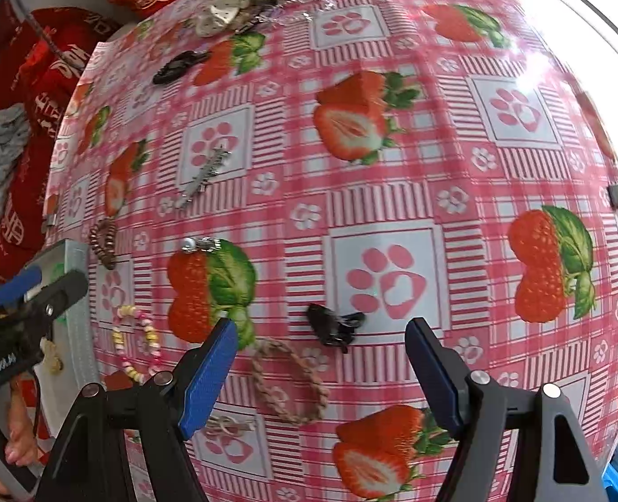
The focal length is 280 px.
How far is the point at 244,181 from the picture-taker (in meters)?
0.198

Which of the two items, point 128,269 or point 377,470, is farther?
point 128,269

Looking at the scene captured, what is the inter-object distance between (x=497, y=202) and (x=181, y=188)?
24.4 centimetres

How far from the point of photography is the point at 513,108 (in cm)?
14.9

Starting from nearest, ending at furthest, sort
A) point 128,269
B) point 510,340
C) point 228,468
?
1. point 510,340
2. point 228,468
3. point 128,269

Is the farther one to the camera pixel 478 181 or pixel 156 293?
pixel 156 293

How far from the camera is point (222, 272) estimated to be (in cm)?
19.1

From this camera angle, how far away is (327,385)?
0.160m

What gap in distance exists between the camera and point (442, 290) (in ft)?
0.493

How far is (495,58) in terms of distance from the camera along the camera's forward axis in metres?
0.157

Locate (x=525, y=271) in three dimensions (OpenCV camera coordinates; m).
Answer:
(0.138, 0.013, 0.136)

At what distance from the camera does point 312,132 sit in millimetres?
189

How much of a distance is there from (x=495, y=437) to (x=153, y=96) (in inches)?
15.49

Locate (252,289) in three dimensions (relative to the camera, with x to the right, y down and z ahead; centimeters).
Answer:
(-3.8, 2.6, 18.3)

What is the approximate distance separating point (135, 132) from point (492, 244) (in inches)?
14.21

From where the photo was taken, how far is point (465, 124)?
158 millimetres

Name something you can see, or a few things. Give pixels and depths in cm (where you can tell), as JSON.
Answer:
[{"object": "black hair clip", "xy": [180, 67], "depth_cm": 24.2}, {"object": "white scrunchie", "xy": [221, 5]}, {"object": "silver hair clip", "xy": [205, 174], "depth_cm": 20.9}, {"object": "braided tan bracelet", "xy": [290, 380]}]

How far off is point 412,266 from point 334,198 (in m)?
0.067
